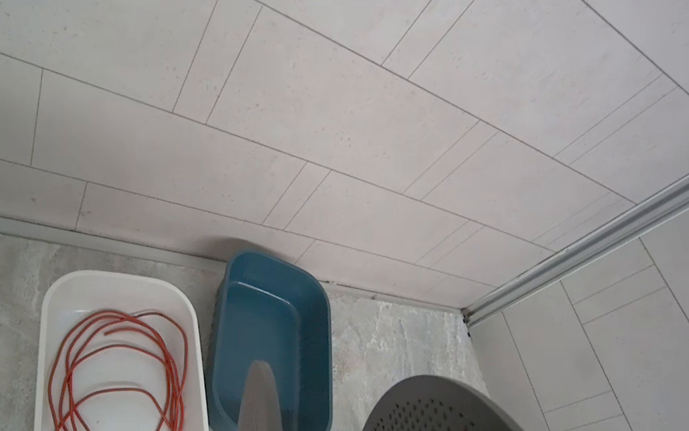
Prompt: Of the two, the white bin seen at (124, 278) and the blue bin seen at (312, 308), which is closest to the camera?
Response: The white bin

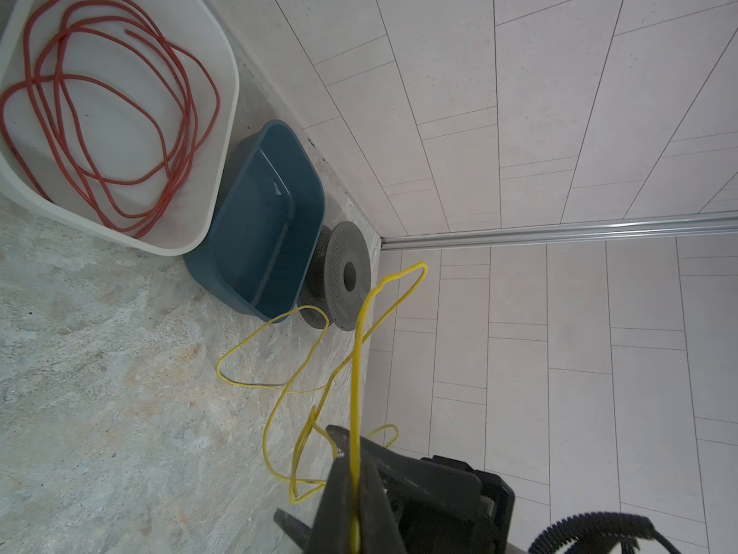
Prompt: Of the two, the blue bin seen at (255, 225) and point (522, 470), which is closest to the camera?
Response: The blue bin seen at (255, 225)

